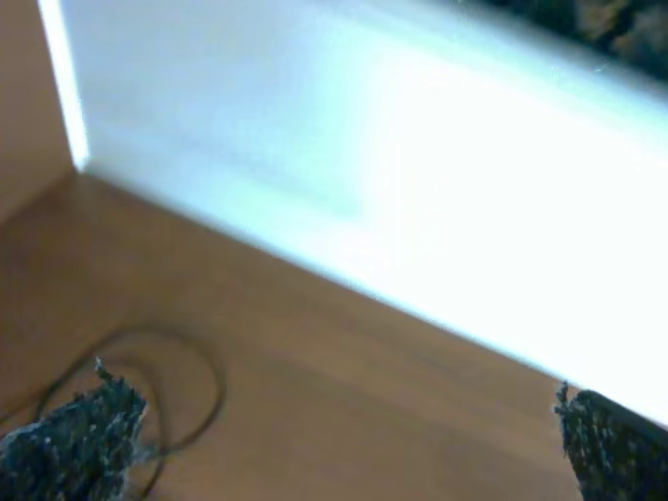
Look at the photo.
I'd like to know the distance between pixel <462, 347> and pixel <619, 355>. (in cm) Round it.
around 21 cm
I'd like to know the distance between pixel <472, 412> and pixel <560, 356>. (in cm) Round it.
around 17 cm
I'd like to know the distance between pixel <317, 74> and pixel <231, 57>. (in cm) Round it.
around 10 cm
